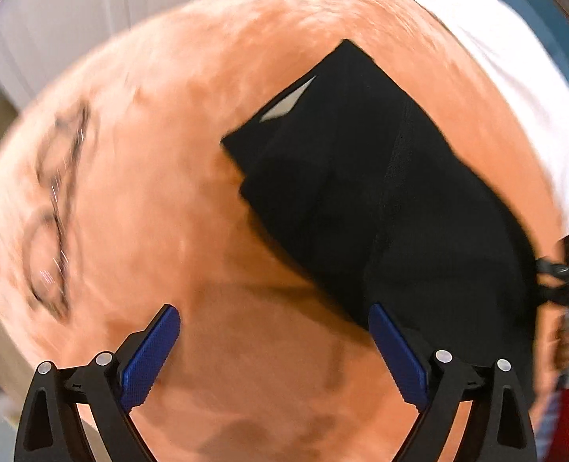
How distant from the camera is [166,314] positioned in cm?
9.8

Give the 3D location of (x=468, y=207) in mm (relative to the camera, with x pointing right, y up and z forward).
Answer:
(173, 24, 182)

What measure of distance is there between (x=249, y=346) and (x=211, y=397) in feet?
0.118

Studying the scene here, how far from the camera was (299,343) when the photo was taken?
0.122m

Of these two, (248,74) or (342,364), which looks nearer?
(342,364)

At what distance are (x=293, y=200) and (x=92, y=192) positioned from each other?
0.113m

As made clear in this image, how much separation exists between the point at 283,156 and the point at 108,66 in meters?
0.164

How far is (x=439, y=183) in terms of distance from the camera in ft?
0.579

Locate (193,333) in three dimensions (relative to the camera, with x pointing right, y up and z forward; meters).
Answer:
(-0.044, -0.050, 0.107)

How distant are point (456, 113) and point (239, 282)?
364mm

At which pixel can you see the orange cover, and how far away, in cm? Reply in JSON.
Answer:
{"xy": [156, 171], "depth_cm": 11.9}

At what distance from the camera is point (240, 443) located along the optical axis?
0.098 metres

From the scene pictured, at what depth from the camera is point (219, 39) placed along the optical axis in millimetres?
155

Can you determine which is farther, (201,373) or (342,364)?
(342,364)

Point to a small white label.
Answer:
(287, 100)

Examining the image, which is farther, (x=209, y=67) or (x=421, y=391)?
(x=209, y=67)

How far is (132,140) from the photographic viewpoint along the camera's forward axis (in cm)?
11.8

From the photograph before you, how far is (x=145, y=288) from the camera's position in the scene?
10.5cm

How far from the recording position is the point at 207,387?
0.334ft
